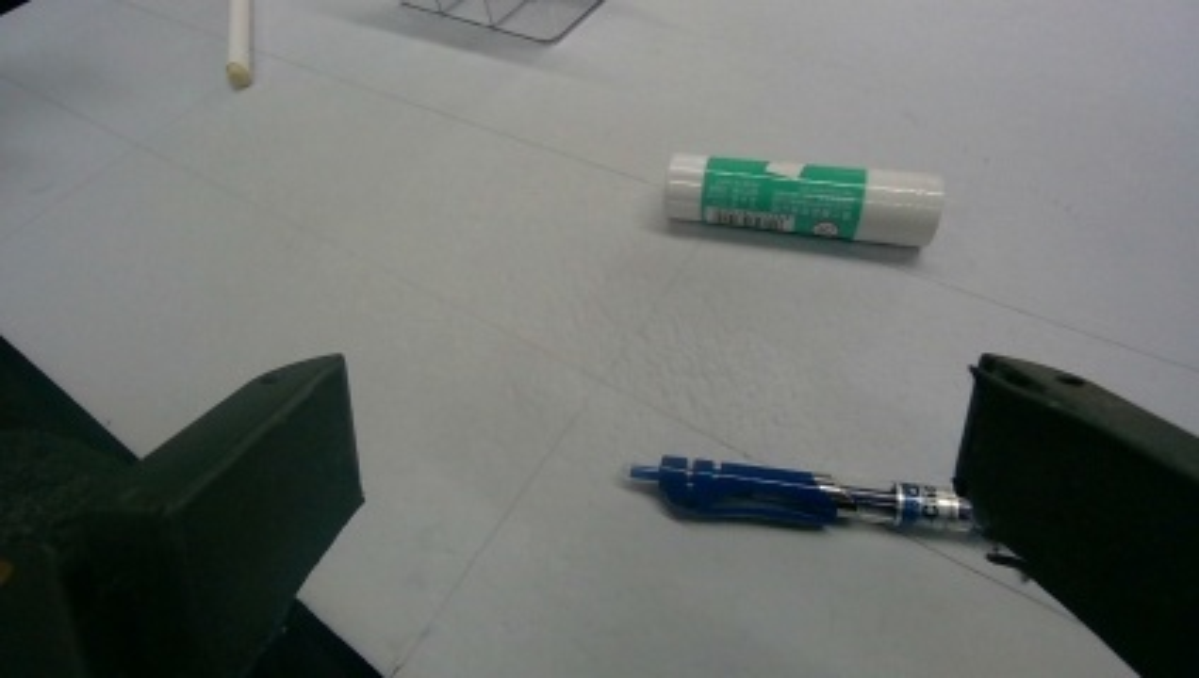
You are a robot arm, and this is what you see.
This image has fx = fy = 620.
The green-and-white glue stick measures 25 millimetres across.
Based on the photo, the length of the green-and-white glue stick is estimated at 98 millimetres.
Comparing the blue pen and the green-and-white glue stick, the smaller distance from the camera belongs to the blue pen.
